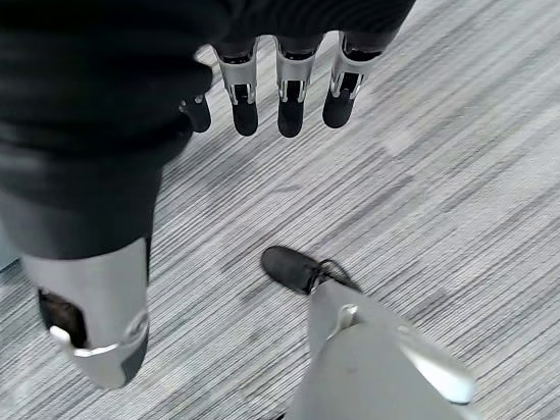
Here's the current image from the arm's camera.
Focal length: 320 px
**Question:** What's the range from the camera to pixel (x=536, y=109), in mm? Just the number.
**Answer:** 580

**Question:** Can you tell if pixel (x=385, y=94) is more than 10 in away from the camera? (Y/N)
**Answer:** Y

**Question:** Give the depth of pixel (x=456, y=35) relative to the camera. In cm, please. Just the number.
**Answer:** 61.3

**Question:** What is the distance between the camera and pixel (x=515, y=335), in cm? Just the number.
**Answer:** 54.6

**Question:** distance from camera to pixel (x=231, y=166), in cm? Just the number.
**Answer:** 62.6

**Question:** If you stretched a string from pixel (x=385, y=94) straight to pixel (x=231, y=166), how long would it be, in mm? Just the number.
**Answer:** 319

